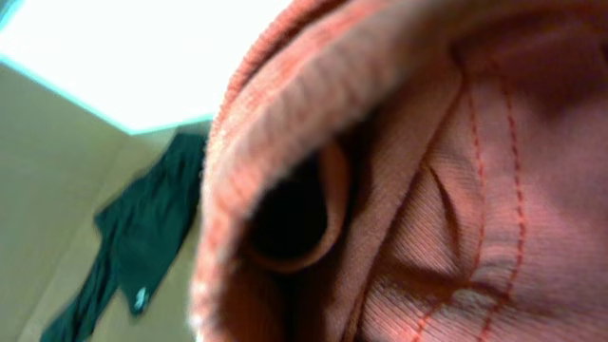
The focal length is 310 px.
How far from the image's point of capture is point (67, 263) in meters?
0.773

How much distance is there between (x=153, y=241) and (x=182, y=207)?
0.292 feet

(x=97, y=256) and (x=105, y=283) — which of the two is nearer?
(x=105, y=283)

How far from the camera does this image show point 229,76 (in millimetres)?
550

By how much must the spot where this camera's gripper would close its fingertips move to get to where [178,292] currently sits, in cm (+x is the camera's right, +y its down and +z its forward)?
(-20.1, 16.5, 40.6)

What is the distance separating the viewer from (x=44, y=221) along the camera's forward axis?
788mm

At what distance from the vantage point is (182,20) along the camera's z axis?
0.452m

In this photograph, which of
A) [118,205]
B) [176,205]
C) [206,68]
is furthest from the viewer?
[118,205]

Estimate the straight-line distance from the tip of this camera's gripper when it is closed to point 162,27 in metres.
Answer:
0.508

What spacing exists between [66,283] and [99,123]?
432 mm

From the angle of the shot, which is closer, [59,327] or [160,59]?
[160,59]

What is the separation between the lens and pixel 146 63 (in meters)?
0.580

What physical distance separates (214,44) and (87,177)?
63.8cm

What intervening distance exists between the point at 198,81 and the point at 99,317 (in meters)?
0.491

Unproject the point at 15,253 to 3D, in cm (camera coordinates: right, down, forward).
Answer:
(-70.0, 20.5, 74.9)

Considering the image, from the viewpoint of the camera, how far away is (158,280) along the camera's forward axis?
0.535m

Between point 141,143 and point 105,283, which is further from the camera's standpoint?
point 141,143

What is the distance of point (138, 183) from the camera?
0.723m

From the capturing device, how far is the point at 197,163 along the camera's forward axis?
624 millimetres

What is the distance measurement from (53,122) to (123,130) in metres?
0.174

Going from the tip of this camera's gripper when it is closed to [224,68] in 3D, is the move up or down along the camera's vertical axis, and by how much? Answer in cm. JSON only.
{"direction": "up", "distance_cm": 21.0}

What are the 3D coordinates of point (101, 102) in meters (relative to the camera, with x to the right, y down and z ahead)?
(-0.528, -0.178, 0.807)

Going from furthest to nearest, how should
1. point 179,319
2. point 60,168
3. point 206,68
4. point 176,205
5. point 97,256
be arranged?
point 60,168
point 97,256
point 176,205
point 206,68
point 179,319

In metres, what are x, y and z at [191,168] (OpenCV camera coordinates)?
(-0.223, -0.002, 0.624)

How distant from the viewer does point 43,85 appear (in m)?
0.776

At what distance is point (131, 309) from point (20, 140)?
0.547 metres
